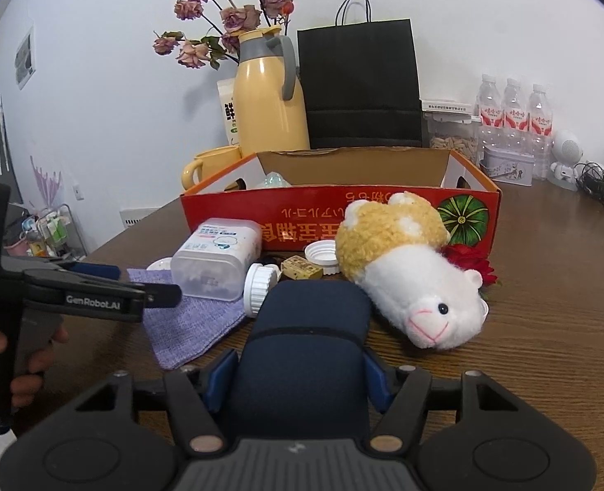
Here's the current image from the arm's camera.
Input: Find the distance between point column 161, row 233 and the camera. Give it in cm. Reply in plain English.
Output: Depth: 43 cm.
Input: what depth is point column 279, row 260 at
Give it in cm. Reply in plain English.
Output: I'd say 30 cm.
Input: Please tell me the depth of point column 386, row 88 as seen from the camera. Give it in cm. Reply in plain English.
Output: The depth is 55 cm.
